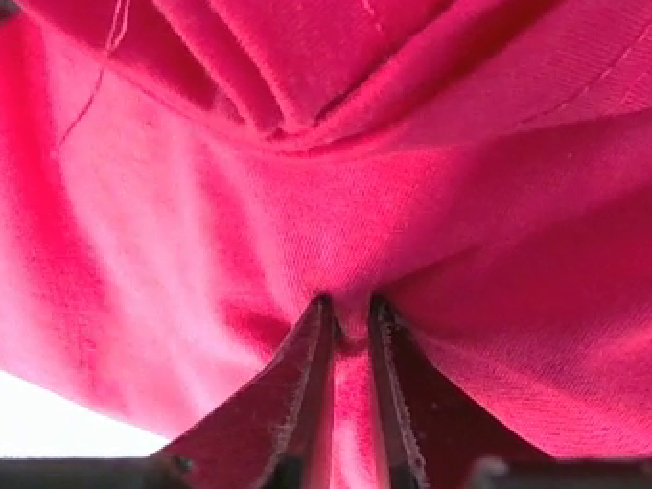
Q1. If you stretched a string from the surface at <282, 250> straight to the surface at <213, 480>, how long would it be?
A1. 6.3 cm

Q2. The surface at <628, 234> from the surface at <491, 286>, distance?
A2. 2.3 cm

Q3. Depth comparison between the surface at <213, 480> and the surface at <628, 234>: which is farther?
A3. the surface at <628, 234>

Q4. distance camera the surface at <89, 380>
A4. 17.4 cm

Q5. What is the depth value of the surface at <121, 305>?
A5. 16.1 cm

